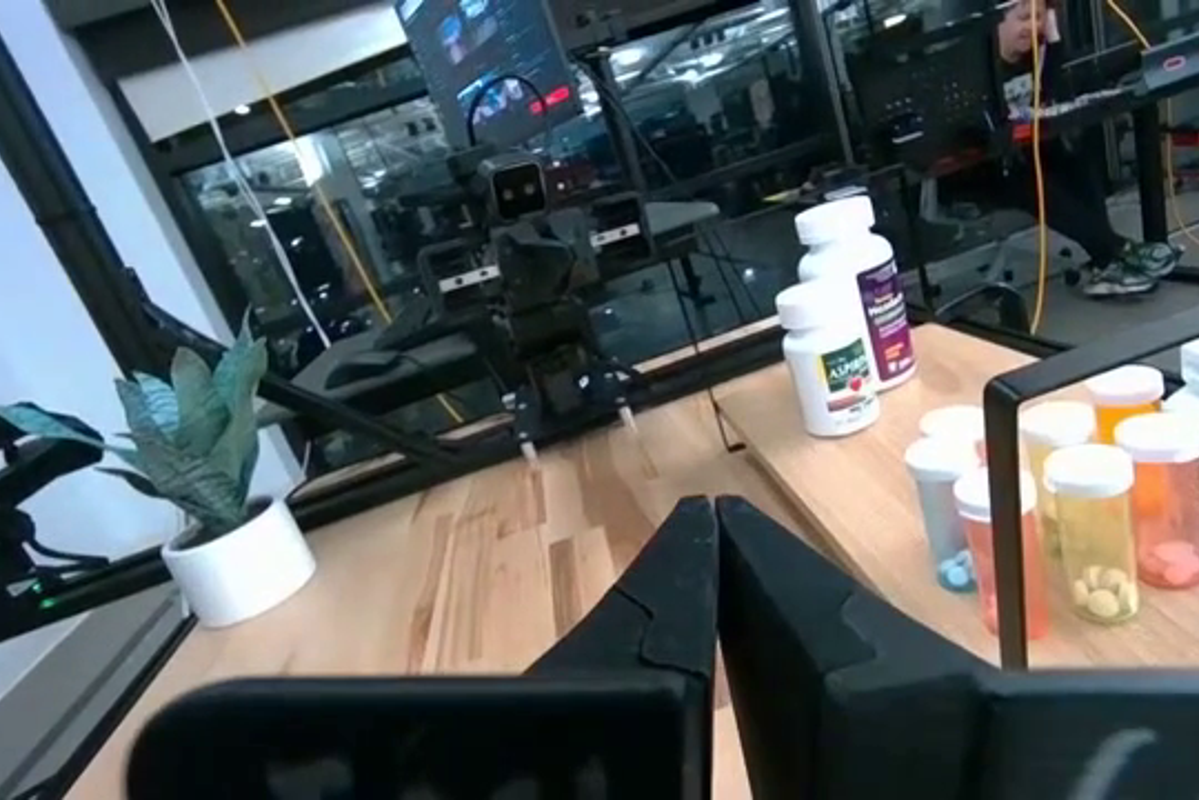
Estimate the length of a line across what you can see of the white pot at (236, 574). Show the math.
Real size ≈ 7.1 cm
Opposite edges: (226, 533), (262, 612)
Apparent size = √((262 − 226)² + (612 − 533)²) = 87 px
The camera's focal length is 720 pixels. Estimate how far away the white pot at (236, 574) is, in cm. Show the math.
Depth = focal length × real size / apparent size = 720 × 7.1 / 87 = 58.8 cm
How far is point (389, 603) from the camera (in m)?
0.536
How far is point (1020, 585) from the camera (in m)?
0.181
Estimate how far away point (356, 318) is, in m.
3.545
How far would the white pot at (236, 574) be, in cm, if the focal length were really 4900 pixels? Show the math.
Depth = focal length × real size / apparent size = 4900 × 7.1 / 87 = 399.9 cm
